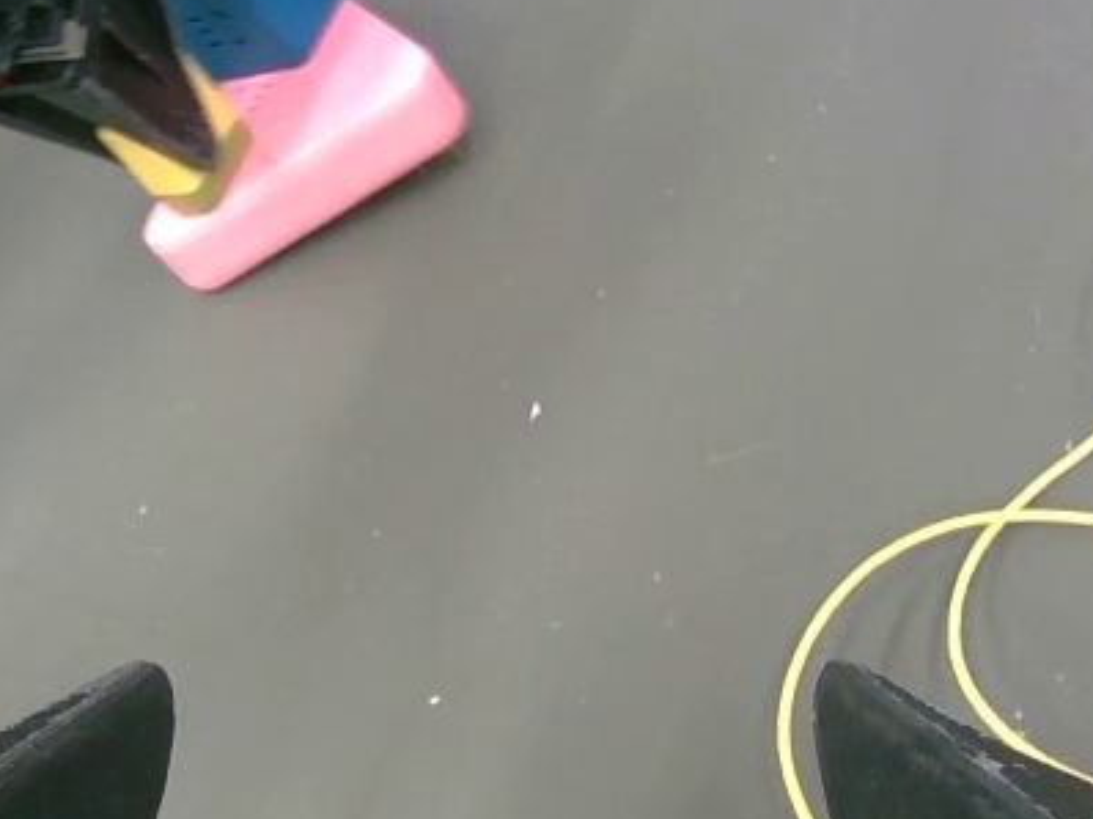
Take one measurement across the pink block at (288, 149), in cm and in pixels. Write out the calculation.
Physical size ~ 13.5 cm
Opposite edges: (149, 246), (429, 53)
Size in pixels = sqrt((429 - 149)**2 + (246 - 53)**2) = 340 px
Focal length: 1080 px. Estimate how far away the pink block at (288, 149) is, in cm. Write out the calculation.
Distance = focal length * physical size / size in pixels = 1080 * 13.5 / 340 = 42.9 cm
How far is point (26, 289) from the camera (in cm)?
48.7
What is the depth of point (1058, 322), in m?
0.333
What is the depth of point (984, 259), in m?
0.350
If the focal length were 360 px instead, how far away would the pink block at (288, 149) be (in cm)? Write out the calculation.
Distance = focal length * physical size / size in pixels = 360 * 13.5 / 340 = 14.3 cm
